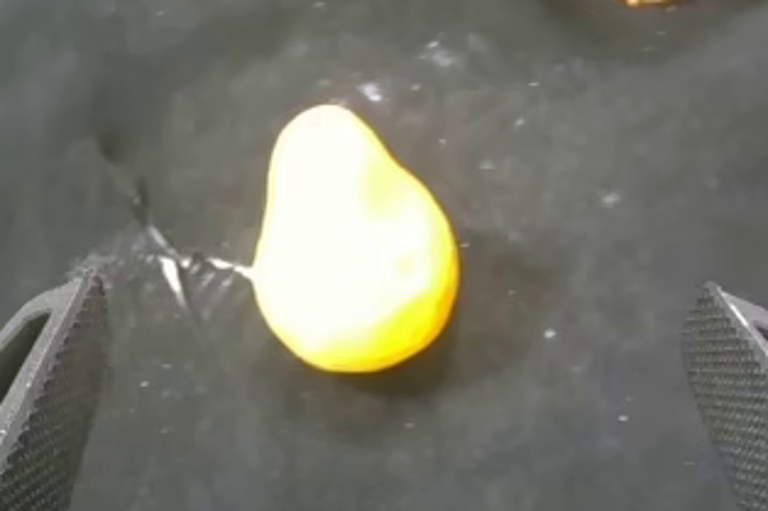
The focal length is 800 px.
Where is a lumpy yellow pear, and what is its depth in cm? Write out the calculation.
Pixel: (355, 250)
Opposite edges: (338, 370), (378, 141)
Apparent span = √((378 − 338)² + (370 − 141)²) = 232 px
True span ≈ 7.4 cm
Distance from the camera = focal length × true span ÷ apparent span = 800 × 7.4 ÷ 232 = 25.5 cm
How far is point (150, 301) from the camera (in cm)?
33.0
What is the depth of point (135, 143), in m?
0.38
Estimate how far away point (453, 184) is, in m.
0.32
